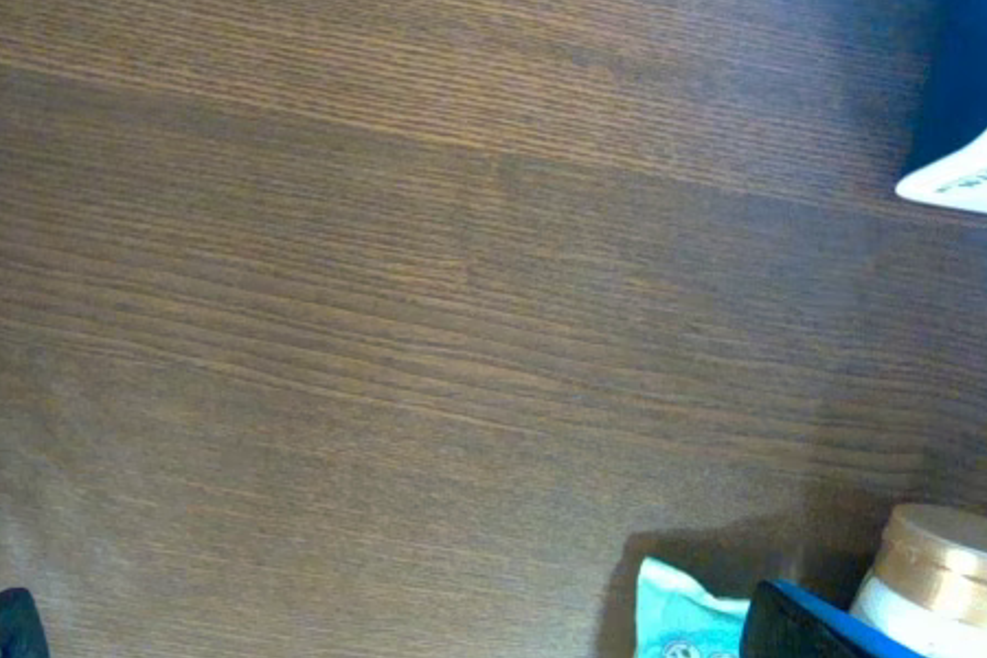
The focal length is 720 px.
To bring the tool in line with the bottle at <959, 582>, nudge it right.
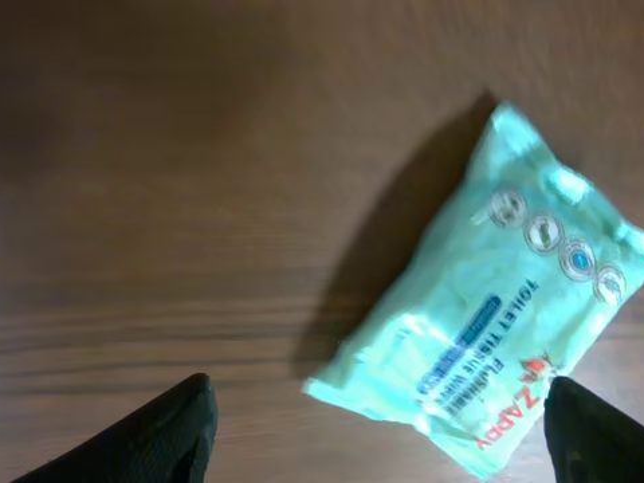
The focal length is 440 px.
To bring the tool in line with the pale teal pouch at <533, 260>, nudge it right.
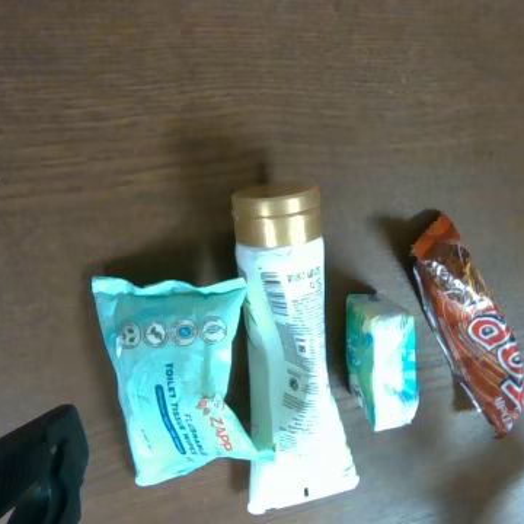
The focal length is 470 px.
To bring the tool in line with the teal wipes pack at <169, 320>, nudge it left.
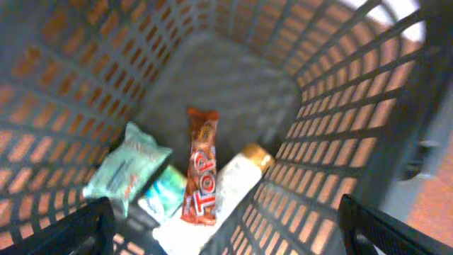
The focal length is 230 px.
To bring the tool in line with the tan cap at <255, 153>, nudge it right.
